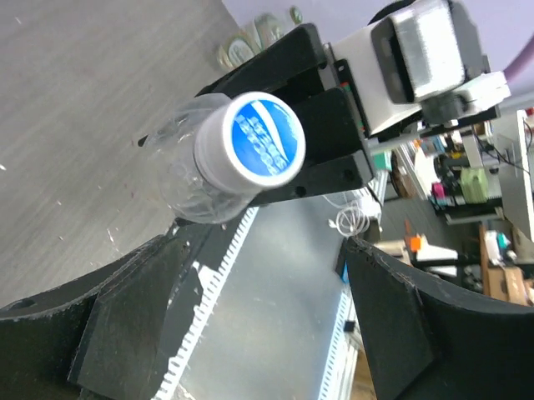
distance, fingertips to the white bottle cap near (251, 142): 0.063 m
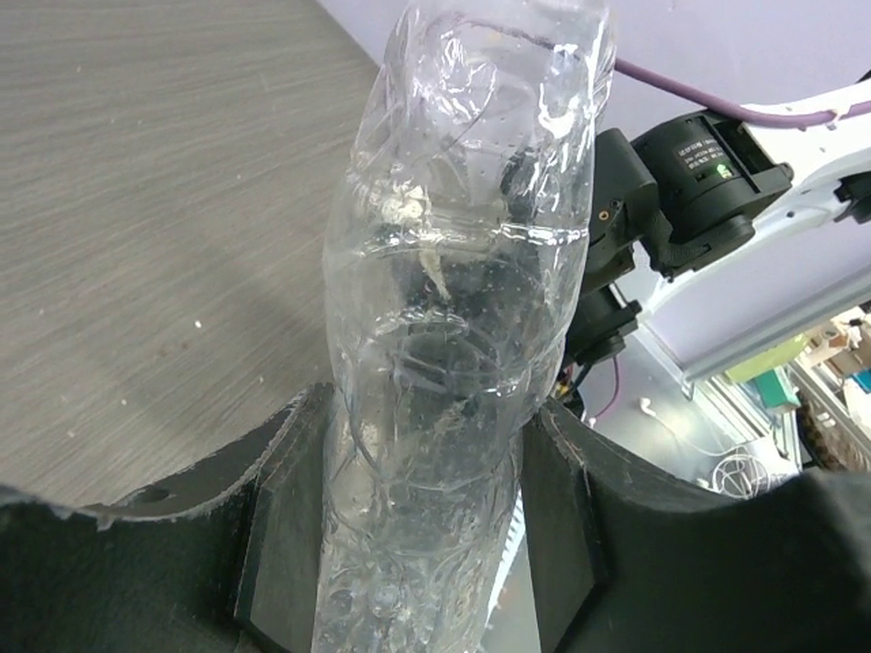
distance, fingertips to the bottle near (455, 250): 0.051 m
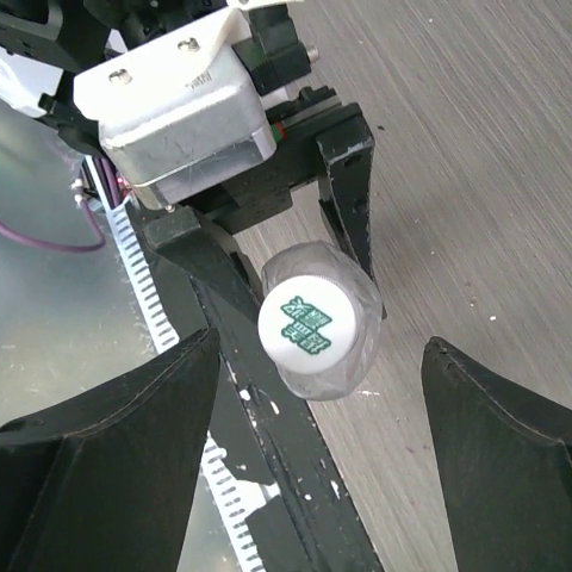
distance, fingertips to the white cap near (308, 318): 0.017 m
